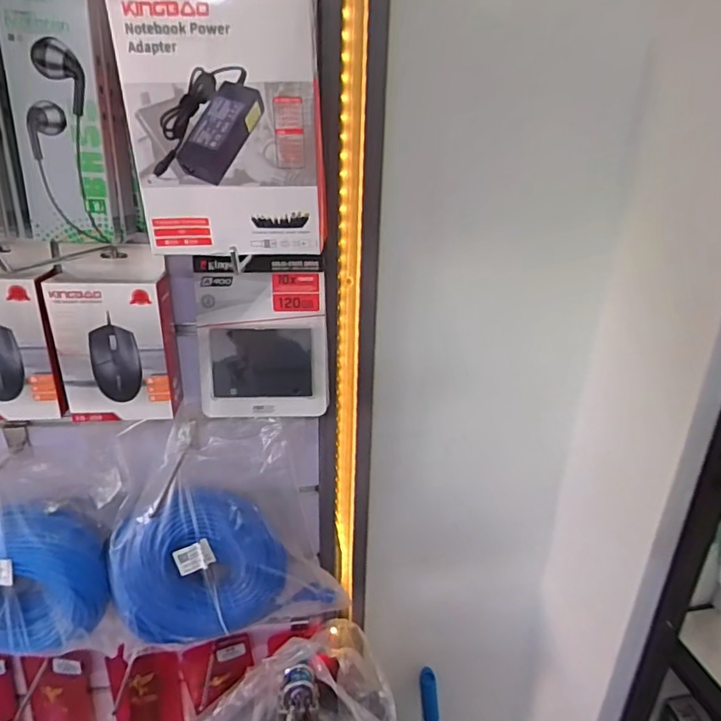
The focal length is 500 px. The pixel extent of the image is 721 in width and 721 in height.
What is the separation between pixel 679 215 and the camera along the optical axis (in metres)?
0.440

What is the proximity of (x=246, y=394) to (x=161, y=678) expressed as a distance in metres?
0.453

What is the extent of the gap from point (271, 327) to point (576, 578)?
53.1 cm

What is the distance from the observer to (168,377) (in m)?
0.486

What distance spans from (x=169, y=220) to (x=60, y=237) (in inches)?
3.45

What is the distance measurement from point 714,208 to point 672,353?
0.148 meters

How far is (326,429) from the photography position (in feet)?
1.889

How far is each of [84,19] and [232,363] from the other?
0.294m

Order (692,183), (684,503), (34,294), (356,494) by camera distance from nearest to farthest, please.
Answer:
(692,183) < (34,294) < (684,503) < (356,494)

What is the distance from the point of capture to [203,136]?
0.365 m

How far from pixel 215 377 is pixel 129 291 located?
0.115m

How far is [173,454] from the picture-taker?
0.545 meters

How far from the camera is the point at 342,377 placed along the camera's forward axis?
0.577 metres

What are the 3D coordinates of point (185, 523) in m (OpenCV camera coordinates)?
(-0.187, 0.174, 0.536)

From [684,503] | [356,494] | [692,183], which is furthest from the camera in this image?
[356,494]

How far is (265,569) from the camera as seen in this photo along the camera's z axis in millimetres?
560

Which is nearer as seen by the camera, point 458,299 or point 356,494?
point 458,299

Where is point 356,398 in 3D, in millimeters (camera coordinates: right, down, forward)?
(-4, 43, 577)

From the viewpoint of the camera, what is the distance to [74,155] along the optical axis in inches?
14.85

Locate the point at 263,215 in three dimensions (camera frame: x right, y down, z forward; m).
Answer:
(-0.076, -0.114, 0.393)

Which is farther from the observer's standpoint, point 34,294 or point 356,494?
point 356,494

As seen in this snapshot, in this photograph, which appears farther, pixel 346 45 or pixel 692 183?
pixel 346 45

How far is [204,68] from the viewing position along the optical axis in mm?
344
